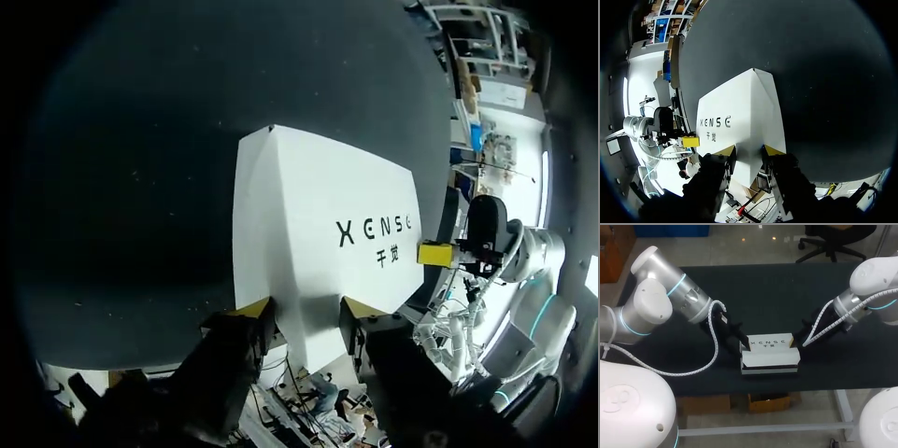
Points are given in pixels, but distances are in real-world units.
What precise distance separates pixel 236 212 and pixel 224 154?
1.62 inches

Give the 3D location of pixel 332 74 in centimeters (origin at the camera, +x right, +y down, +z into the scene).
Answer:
(2.5, -15.8, 15.1)

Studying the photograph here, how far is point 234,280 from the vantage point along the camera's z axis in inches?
5.57

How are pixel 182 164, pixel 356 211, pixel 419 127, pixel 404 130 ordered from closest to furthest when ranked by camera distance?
pixel 182 164 < pixel 356 211 < pixel 404 130 < pixel 419 127

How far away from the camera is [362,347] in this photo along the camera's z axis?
0.07 m

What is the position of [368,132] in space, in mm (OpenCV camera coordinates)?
(72, -118, 205)

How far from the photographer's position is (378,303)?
0.493ft

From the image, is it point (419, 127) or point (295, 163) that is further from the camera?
point (419, 127)

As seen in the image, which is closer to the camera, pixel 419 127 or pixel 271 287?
pixel 271 287

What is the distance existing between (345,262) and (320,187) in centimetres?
4.9

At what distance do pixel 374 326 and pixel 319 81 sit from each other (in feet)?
0.64

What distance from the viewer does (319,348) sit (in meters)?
0.10

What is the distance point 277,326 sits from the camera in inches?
4.40

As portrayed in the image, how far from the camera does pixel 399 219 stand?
0.574 feet

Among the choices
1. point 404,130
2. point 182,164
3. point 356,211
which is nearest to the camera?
point 182,164

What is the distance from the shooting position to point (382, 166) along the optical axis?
0.16 meters

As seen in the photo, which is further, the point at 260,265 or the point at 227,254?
the point at 227,254

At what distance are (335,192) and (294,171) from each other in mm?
31

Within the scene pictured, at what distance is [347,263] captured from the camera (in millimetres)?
123

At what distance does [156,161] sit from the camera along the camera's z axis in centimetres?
9.0

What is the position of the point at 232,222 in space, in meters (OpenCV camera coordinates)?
(-0.055, -0.006, 0.135)

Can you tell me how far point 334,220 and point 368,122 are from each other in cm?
16.0

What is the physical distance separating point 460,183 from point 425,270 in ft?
10.46
